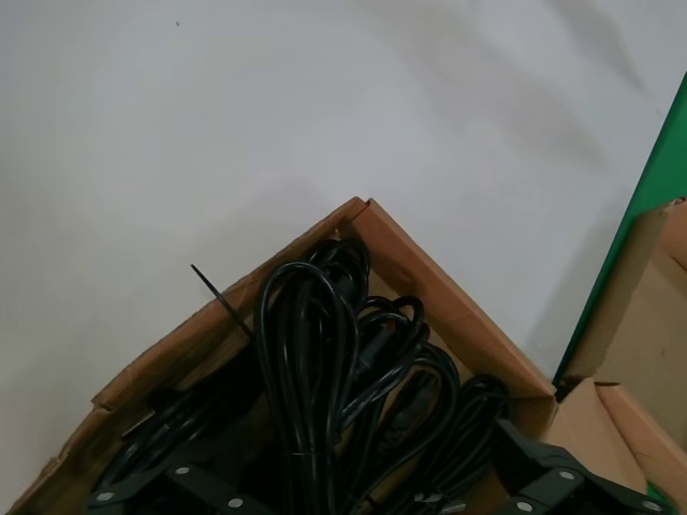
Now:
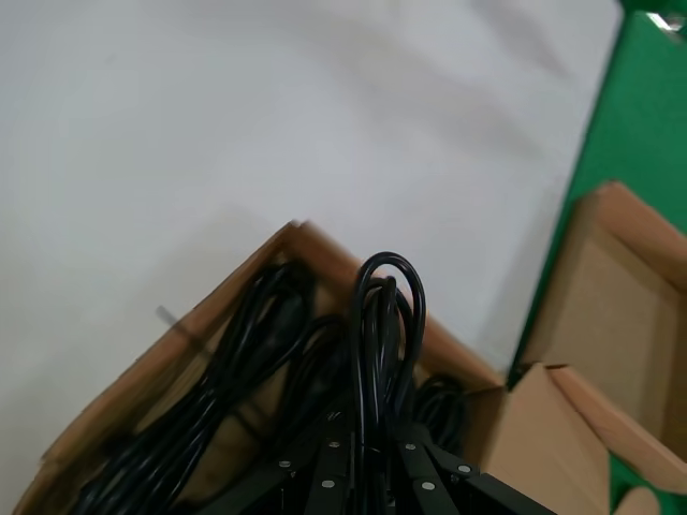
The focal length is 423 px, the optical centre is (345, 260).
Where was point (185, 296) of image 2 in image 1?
[237, 261]
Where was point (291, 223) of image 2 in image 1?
[357, 198]
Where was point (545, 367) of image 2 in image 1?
[595, 383]
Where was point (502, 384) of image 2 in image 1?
[552, 394]
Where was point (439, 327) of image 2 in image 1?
[494, 326]
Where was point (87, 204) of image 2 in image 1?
[152, 157]
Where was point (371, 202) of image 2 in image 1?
[430, 191]
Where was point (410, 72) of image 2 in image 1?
[481, 64]
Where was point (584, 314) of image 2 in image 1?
[634, 336]
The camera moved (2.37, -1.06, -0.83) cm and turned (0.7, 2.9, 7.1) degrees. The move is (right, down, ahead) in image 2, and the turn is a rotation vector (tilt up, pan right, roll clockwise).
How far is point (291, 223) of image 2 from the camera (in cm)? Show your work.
Same point in image 1: (357, 198)
Lens distortion: small
Corrected for the turn = (357, 198) rotated by (-0.7, -2.9, -7.1) degrees = (328, 204)
Shift in x = 328 - 291 = 37 px
Pixels from centre = 328 - 345 = -17 px
Depth = (focal length × move right - pixels from centre × move ahead) / shift = (423 × 2.37 - (-17) × (-0.83)) / 37 = (1002.51 - 14.11) / 37 = 988.4 / 37 = 26.7 cm
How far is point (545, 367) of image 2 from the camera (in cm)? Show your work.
Same point in image 1: (595, 383)
Lens distortion: small
Corrected for the turn = (595, 383) rotated by (-0.7, -2.9, -7.1) degrees = (581, 355)
Shift in x = 581 - 545 = 36 px
Pixels from centre = 581 - 345 = 236 px
Depth = (focal length × move right - pixels from centre × move ahead) / shift = (423 × 2.37 - 236 × (-0.83)) / 36 = (1002.51 - (-195.88)) / 36 = 1198.39 / 36 = 33.3 cm
